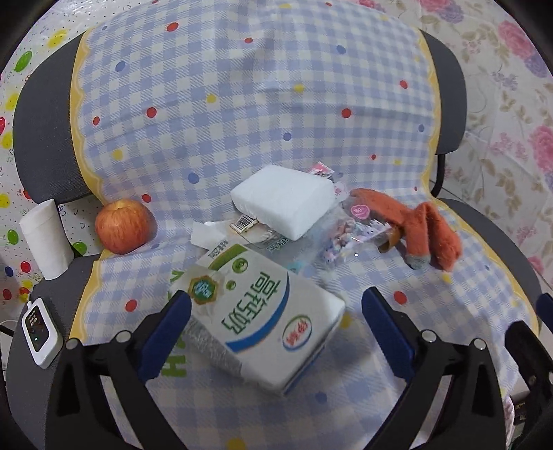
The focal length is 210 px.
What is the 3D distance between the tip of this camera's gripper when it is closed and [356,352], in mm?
79

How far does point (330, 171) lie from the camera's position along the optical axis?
0.263m

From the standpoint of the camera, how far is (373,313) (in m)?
0.096

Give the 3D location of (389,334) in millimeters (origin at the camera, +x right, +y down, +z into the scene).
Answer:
(50, 44, 76)

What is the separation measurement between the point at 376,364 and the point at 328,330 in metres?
0.061

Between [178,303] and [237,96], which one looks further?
[237,96]

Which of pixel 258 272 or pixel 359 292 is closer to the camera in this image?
pixel 258 272

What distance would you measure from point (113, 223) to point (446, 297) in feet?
1.283

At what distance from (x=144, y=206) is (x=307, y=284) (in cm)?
25.1

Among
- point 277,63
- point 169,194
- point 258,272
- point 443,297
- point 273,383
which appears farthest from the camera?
point 169,194

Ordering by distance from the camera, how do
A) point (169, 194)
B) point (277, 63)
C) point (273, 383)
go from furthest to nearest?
point (169, 194) → point (277, 63) → point (273, 383)

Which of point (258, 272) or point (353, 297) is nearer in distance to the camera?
point (258, 272)

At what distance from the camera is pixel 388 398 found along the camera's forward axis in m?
0.097

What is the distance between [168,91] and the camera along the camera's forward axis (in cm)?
17.4

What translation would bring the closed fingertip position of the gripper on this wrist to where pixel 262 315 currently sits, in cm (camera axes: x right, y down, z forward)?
(-0.8, 1.4, -0.9)

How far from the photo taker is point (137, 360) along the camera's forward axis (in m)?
0.056

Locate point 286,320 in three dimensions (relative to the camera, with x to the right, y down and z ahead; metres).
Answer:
(0.006, 0.049, 0.114)

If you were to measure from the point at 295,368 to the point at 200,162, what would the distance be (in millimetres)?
231

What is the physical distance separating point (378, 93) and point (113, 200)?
1.360 feet

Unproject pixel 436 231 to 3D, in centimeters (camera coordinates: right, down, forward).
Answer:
(17.3, -0.2, 18.4)

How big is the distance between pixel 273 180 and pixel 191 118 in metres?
0.120

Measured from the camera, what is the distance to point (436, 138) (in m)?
0.283

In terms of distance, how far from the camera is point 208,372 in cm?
12.4

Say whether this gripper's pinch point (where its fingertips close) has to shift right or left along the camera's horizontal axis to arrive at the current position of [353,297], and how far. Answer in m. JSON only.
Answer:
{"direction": "right", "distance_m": 0.066}

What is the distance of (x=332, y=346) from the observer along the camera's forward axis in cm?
14.0

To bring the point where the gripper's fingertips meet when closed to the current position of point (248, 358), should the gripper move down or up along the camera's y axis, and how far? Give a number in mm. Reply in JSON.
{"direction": "down", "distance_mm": 33}

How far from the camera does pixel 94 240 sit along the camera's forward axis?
0.379 m
